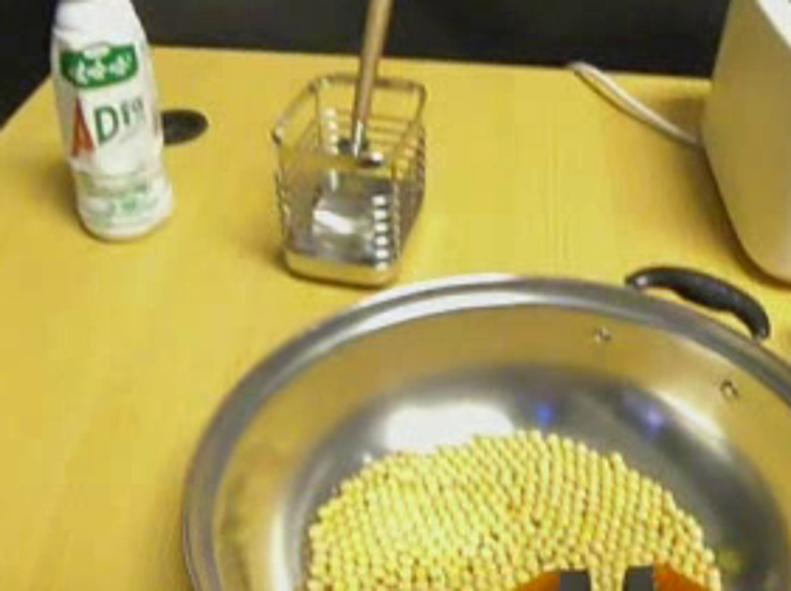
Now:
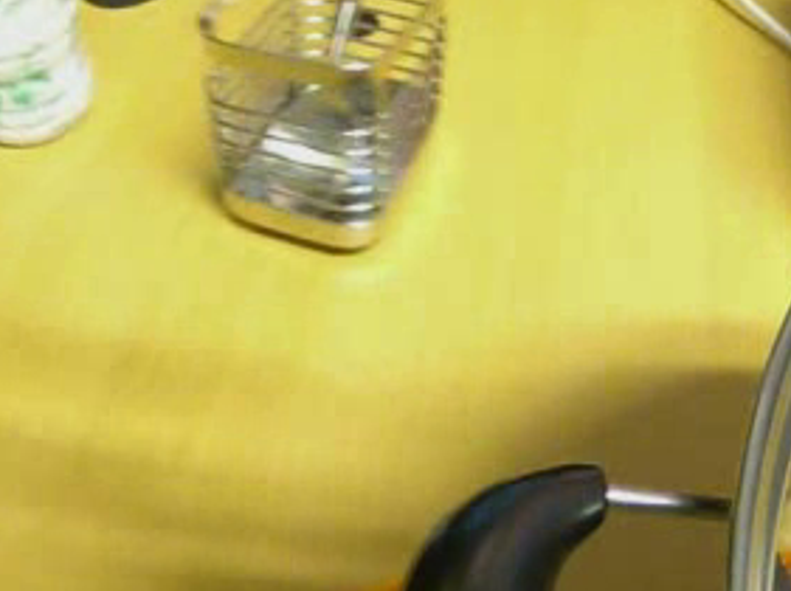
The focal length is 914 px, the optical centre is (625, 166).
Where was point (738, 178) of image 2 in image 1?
[640, 225]
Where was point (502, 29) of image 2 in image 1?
[462, 137]
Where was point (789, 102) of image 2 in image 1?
[673, 171]
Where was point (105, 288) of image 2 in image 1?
[214, 322]
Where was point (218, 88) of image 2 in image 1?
[283, 180]
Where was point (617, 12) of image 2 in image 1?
[541, 119]
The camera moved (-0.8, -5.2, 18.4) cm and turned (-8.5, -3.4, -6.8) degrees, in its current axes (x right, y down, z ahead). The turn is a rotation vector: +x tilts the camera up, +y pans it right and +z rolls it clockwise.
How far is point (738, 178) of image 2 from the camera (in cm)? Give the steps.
Same point in image 1: (640, 225)
Lens distortion: too large to triangulate
Estimated depth ≈ 45.0 cm
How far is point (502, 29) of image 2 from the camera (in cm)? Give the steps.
Same point in image 1: (462, 137)
Lens distortion: too large to triangulate
Estimated depth ≈ 50.5 cm
